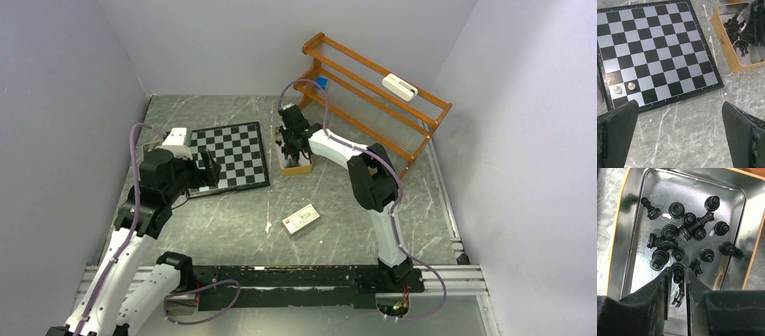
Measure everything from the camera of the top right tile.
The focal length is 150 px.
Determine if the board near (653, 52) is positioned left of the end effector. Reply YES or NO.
YES
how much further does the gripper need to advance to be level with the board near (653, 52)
22.1 cm
